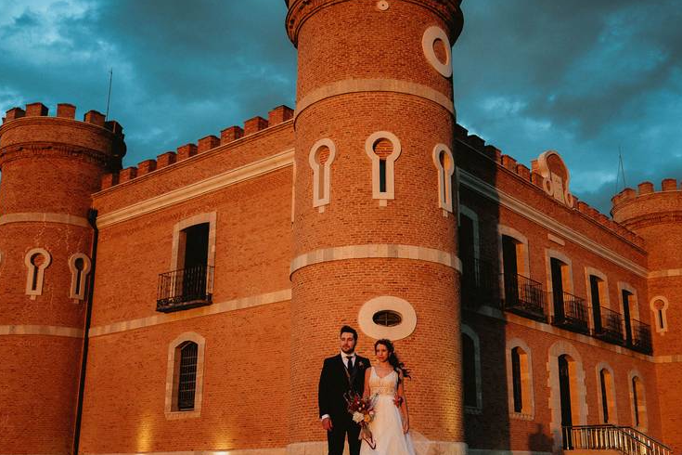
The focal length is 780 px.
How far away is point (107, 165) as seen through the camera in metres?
26.6

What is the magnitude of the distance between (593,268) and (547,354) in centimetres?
543

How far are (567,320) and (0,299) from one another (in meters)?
17.5

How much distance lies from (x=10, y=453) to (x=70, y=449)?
65.1 inches

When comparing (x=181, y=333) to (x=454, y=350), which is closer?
(x=454, y=350)

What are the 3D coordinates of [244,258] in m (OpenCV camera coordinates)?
(-2.55, 0.82, 20.70)

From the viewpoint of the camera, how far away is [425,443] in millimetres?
11597

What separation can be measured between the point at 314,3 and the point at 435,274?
7.10 m

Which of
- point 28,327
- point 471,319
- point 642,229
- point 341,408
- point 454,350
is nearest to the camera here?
point 341,408

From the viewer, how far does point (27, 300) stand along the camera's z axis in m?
24.1

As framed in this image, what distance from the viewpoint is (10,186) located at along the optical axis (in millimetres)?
25489

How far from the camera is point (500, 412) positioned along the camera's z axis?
67.7ft

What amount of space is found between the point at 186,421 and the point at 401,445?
12639 millimetres

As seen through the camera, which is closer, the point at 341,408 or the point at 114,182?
the point at 341,408

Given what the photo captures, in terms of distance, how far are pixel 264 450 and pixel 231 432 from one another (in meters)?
1.33

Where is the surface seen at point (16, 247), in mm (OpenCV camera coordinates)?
(-10128, 618, 24648)

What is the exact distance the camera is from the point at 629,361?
28547 mm

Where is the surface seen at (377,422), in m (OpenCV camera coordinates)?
(0.44, 2.34, 9.42)

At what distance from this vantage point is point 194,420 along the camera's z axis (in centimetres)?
2059

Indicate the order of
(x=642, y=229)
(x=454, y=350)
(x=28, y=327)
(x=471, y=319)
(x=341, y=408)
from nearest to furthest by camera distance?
(x=341, y=408)
(x=454, y=350)
(x=471, y=319)
(x=28, y=327)
(x=642, y=229)

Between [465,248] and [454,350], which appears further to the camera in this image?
[465,248]

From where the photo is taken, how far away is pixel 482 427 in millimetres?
19713

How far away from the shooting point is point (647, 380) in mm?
29702
